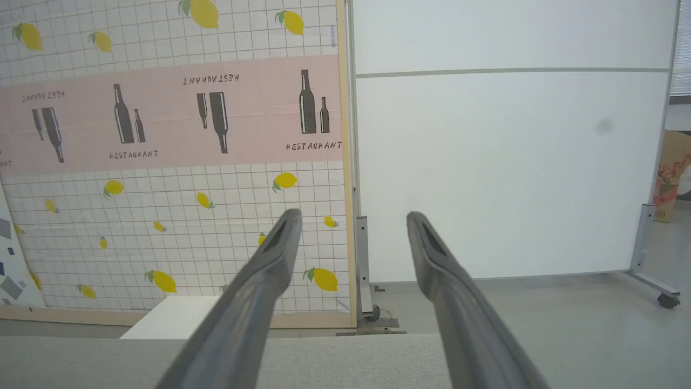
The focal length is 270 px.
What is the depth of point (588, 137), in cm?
83.3
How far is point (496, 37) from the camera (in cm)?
77.8
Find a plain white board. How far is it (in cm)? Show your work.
Pixel: (514, 153)
Edges: (511, 73), (519, 276)
Size in the image = √((519 - 511)² + (276 - 73)²) = 203 px
Actual size ≈ 68.6 cm
Depth = focal length · actual size / size in the image = 270 · 68.6 / 203 = 91.2 cm
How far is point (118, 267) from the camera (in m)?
0.861
